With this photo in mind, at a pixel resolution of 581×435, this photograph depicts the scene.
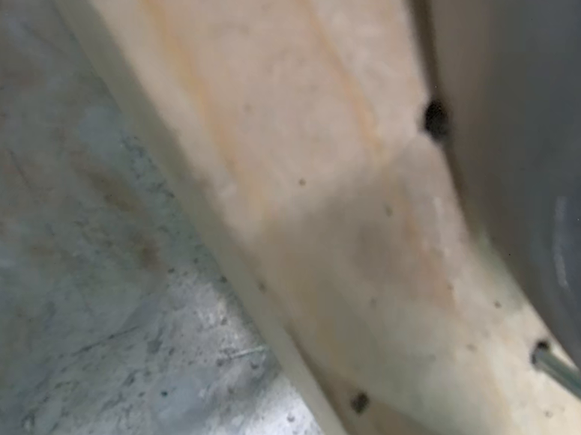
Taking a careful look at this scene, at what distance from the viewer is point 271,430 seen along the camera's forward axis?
0.12 meters

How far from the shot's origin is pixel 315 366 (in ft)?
0.23

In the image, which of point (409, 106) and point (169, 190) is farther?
point (169, 190)

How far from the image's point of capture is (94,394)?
9.8 centimetres

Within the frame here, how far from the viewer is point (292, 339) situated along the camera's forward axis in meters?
0.07

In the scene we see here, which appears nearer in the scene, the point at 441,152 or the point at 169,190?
the point at 441,152

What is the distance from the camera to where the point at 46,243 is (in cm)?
8.9

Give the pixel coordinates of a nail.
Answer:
[568, 376]

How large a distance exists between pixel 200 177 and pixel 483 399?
63 millimetres

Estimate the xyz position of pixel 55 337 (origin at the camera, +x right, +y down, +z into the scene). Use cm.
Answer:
(-4.4, 2.1, 9.3)

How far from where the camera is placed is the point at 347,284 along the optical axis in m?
0.07

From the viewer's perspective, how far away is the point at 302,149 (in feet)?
0.21

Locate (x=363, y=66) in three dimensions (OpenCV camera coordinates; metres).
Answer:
(0.009, -0.018, 0.064)

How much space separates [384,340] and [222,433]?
56 millimetres

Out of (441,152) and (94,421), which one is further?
(94,421)

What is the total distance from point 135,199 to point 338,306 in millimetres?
45

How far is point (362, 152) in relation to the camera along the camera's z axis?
67 mm
